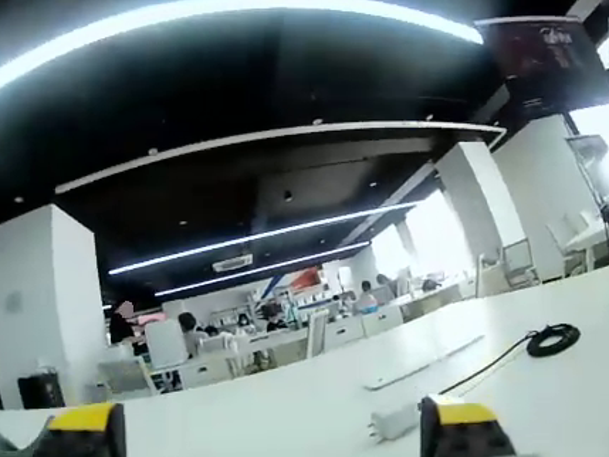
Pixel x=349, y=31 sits 2.18 metres from the camera.
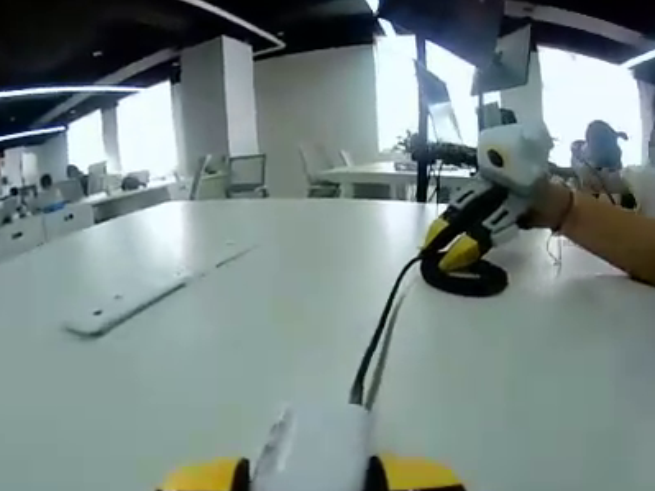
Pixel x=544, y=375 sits 0.18 metres from the camera.
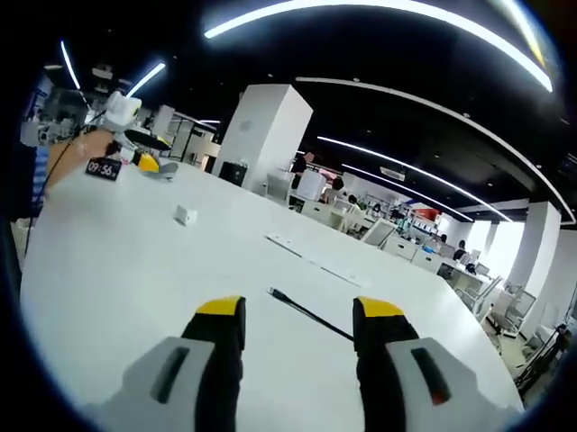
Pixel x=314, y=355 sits 0.18 metres from the camera.
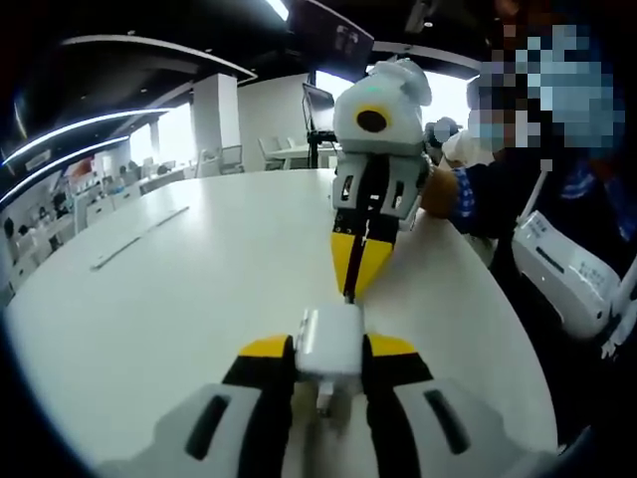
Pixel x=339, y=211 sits 0.18 metres from the camera.
